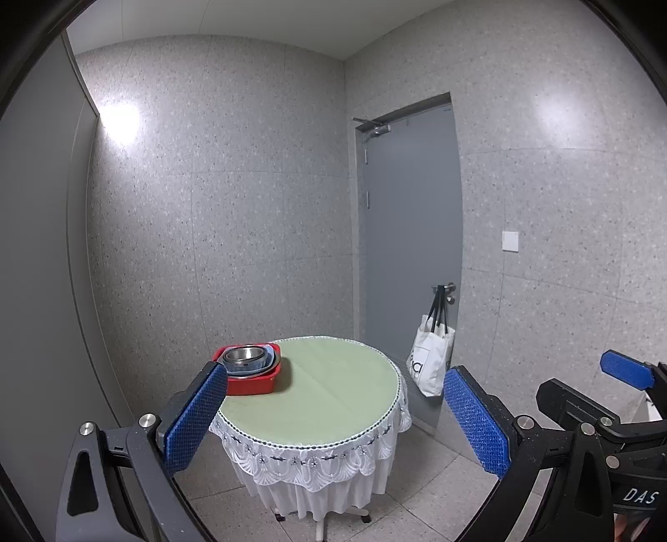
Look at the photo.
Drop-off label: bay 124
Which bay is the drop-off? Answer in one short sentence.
The drop-off is bay 124.
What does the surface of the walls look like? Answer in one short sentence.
The walls are grey with a speckled pattern.
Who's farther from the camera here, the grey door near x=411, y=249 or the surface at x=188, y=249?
The grey door near x=411, y=249.
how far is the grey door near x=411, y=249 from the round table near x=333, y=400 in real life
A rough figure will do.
123 centimeters.
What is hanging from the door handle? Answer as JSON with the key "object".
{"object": "tote bag"}
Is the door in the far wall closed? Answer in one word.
Yes
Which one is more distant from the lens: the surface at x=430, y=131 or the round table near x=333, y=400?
The surface at x=430, y=131.
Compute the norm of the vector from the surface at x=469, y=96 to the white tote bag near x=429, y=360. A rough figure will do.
142 centimeters.
